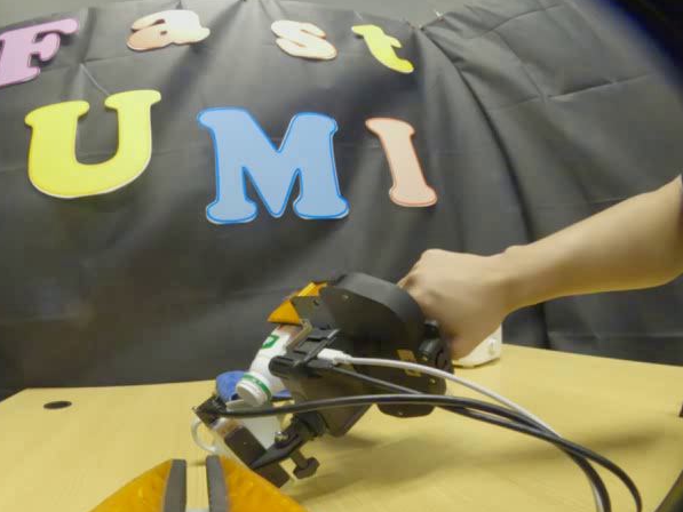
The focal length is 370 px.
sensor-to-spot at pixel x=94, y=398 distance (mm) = 530
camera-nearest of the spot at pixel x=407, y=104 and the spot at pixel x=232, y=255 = spot at pixel x=232, y=255
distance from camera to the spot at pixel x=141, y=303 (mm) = 672
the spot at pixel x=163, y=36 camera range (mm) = 789
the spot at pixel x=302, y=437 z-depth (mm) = 252
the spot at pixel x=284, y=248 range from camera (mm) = 825
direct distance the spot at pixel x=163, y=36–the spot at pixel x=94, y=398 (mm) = 1072
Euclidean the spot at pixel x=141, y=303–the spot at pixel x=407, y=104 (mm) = 992
